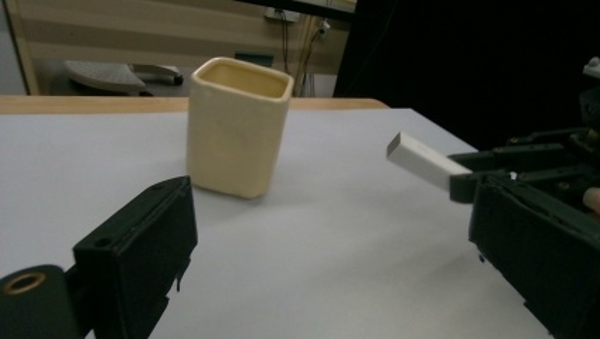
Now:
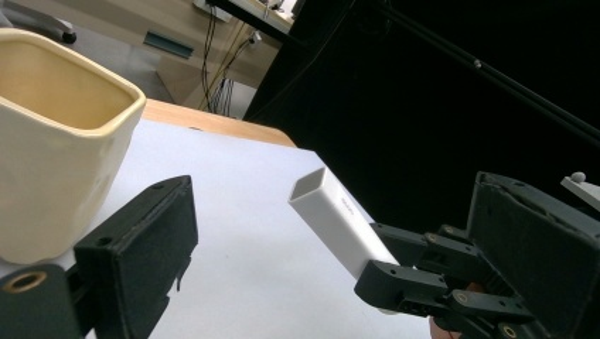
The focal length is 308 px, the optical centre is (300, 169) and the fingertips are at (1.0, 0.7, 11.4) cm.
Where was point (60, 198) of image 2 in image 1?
[267, 148]
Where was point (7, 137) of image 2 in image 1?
[241, 111]
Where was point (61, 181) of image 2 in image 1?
[267, 135]
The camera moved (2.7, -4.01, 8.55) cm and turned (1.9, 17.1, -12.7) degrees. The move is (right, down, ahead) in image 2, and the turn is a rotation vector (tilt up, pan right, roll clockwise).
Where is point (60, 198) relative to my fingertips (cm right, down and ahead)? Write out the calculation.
Match in image 1: (267, 148)
Lens distortion: small
Corrected for the turn = (267, 148) rotated by (-1.9, -17.1, 12.7) degrees = (174, 139)
Disparity in x = 174 - 60 = 114 px
Pixels from centre = 174 - 300 = -126 px
Depth = (focal length * move right - pixels from centre * move ahead) / disparity = (308 * 2.7 - (-126) * 8.55) / 114 = (831.6 - (-1077.3)) / 114 = 1908.9 / 114 = 16.7 cm
Right of the camera ≈ -13.2 cm
Down from the camera ≈ 1.6 cm
Offset = (right, down, depth) - fingertips = (-13.2, 1.6, 16.7) - (1.0, 0.7, 11.4) = (-14.2, 0.9, 5.3) cm
Between the fingers? no
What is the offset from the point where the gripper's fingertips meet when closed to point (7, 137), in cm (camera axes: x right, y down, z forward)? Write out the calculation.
Match in image 1: (241, 111)
Lens distortion: small
Corrected for the turn = (241, 111) rotated by (-1.9, -17.1, 12.7) degrees = (154, 93)
Disparity in x = 154 - 7 = 147 px
Pixels from centre = 154 - 300 = -146 px
Depth = (focal length * move right - pixels from centre * move ahead) / disparity = (308 * 2.7 - (-146) * 8.55) / 147 = (831.6 - (-1248.3)) / 147 = 2079.9 / 147 = 14.1 cm
Right of the camera = (x - centre x) * depth / focal length = (7 - 300) * 14.1 / 308 = -13.4 cm
Down from the camera = (y - centre y) * depth / focal length = (137 - 169) * 14.1 / 308 = -1.5 cm
Offset = (right, down, depth) - fingertips = (-13.4, -1.5, 14.1) - (1.0, 0.7, 11.4) = (-14.4, -2.2, 2.7) cm
Between the fingers? no
